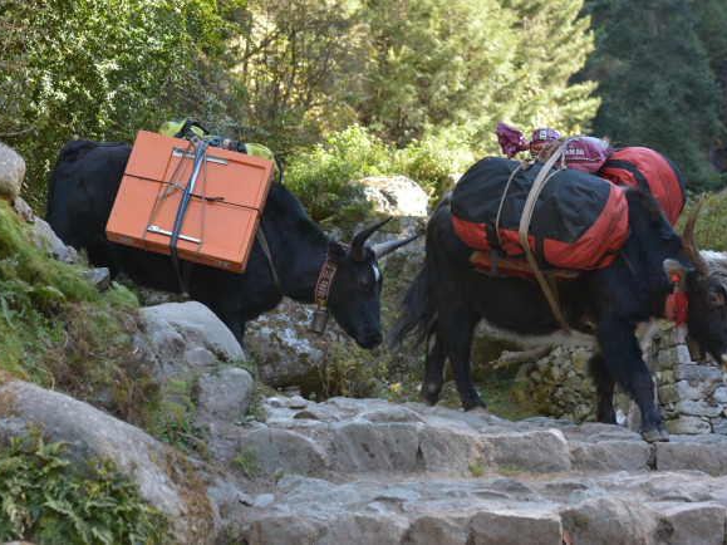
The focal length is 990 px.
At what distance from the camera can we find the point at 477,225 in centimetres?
709

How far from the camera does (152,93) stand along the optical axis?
1024 cm

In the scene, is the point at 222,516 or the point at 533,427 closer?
the point at 222,516

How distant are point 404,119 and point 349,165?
875 cm

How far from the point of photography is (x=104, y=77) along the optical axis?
9297mm

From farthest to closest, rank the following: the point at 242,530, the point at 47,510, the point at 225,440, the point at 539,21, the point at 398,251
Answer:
the point at 539,21, the point at 398,251, the point at 225,440, the point at 242,530, the point at 47,510

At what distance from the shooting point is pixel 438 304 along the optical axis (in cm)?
795

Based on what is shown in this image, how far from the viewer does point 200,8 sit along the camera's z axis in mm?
11251

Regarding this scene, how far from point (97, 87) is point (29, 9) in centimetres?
326

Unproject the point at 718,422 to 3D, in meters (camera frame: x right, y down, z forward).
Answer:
(3.67, 1.55, 10.38)

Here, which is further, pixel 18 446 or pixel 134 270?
pixel 134 270

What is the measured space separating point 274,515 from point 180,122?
4182mm

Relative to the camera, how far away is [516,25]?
2764 cm

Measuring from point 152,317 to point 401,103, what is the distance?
643 inches

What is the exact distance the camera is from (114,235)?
22.0 ft

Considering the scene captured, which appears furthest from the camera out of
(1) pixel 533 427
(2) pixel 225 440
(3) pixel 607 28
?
(3) pixel 607 28

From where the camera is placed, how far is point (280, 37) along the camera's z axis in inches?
591

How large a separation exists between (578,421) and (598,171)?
4.71 meters

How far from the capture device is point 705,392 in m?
10.4

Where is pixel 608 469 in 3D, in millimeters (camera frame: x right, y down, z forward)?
(1489, 1196, 6094)

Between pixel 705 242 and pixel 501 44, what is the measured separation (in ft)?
30.9

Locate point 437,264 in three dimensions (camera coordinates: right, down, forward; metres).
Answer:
(0.59, -0.07, 8.01)
